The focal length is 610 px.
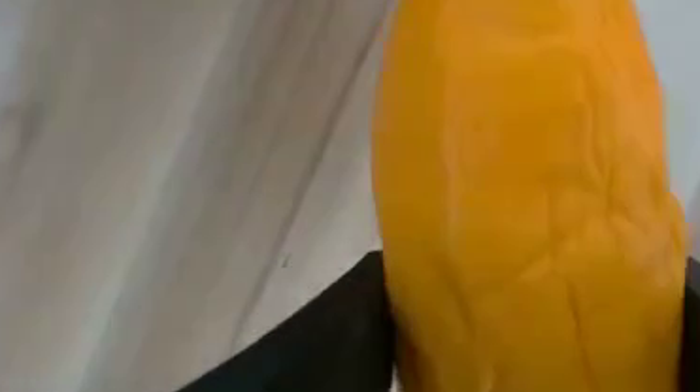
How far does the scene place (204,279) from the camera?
6.79 inches

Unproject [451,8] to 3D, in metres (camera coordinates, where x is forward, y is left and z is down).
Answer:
(0.079, -0.013, -0.025)

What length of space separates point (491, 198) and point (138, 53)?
0.373ft

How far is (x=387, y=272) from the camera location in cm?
9.0

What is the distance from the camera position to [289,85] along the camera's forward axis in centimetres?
15.9

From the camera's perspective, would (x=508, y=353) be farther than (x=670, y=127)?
No

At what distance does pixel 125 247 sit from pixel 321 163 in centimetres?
5.6

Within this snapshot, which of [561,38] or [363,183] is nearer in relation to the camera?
[561,38]

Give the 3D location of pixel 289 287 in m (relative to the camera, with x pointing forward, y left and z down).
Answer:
(0.172, 0.016, 0.025)

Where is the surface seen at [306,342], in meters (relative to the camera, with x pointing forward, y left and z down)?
(0.072, 0.005, 0.017)

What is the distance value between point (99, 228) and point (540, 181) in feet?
0.427

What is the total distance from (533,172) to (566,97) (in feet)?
0.035

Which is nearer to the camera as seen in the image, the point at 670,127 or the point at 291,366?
the point at 291,366

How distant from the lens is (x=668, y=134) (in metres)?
0.157

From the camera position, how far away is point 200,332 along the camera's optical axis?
176 millimetres

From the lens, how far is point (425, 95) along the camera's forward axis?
81mm

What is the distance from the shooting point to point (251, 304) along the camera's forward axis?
17.4 cm

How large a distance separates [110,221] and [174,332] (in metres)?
0.034

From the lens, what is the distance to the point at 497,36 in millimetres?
76

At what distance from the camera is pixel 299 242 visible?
169 mm
